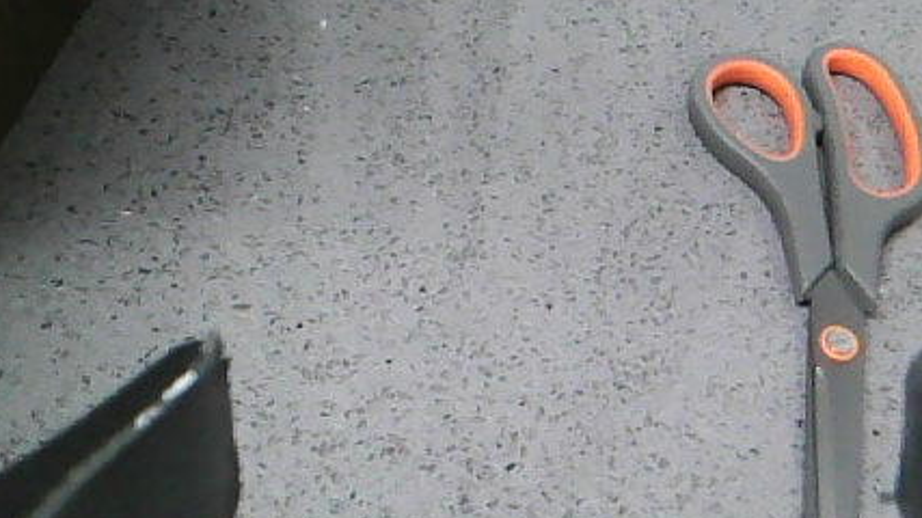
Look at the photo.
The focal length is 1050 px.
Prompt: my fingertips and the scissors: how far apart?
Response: 21.5 centimetres.

